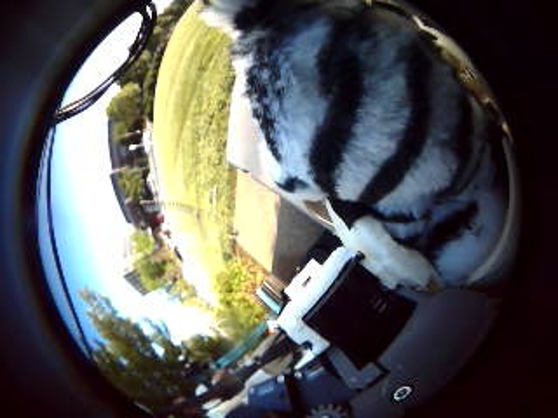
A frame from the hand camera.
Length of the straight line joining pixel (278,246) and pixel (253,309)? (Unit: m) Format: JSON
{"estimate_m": 1.07}
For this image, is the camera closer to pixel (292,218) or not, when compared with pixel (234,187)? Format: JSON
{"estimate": true}
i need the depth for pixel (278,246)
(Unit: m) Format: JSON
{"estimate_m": 1.47}
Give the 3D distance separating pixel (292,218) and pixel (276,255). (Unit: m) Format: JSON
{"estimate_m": 0.63}
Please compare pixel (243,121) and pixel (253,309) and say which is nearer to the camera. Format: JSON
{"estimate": "pixel (243,121)"}
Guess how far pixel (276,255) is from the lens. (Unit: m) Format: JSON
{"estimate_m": 1.56}
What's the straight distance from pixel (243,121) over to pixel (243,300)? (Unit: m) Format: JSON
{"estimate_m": 2.11}
